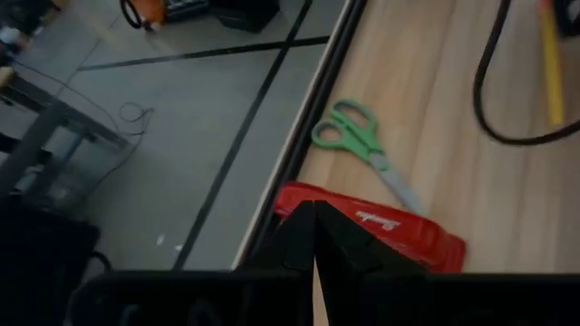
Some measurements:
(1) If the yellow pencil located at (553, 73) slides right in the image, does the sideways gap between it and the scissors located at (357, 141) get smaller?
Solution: No
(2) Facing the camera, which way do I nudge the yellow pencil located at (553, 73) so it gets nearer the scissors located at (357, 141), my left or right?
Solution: Right
